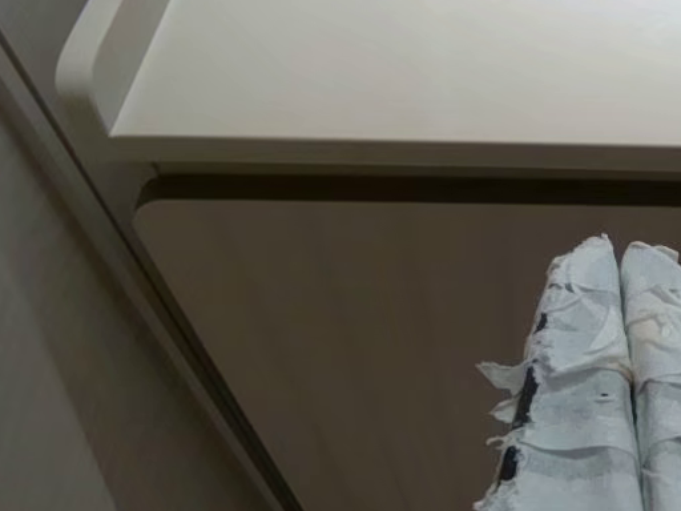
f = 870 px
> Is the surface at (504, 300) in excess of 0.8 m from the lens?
No.
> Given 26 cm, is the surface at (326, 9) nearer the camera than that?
No.
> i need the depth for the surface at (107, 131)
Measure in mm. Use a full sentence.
The surface at (107, 131) has a depth from the camera of 403 mm.
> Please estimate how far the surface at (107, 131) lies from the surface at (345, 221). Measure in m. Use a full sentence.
The surface at (345, 221) lies at a distance from the surface at (107, 131) of about 0.106 m.
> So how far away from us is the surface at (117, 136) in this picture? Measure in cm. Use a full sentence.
In camera coordinates, the surface at (117, 136) has a depth of 40.4 cm.
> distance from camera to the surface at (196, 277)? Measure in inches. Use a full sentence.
The estimated depth of the surface at (196, 277) from the camera is 18.7 in.
